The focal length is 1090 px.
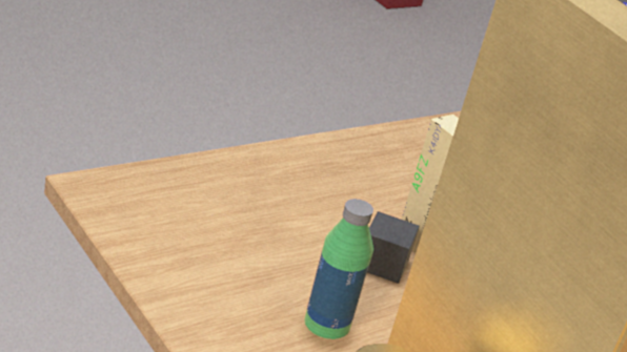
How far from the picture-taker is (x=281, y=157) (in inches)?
58.07

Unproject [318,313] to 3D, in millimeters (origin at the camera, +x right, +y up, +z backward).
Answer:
(5, -147, -1168)

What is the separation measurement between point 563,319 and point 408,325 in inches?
8.74

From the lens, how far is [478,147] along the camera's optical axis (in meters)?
0.93

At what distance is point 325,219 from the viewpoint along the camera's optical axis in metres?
1.37

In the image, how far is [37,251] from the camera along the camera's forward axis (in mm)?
2228

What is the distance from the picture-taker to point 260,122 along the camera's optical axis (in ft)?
9.35

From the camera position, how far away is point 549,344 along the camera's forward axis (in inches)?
34.49

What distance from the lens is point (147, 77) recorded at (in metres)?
2.93

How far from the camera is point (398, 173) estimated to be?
1500mm

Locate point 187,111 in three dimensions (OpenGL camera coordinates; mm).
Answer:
(-322, 165, -2819)

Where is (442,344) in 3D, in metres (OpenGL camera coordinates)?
(0.119, -0.156, -1.006)

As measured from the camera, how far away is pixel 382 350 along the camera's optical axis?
3.193ft
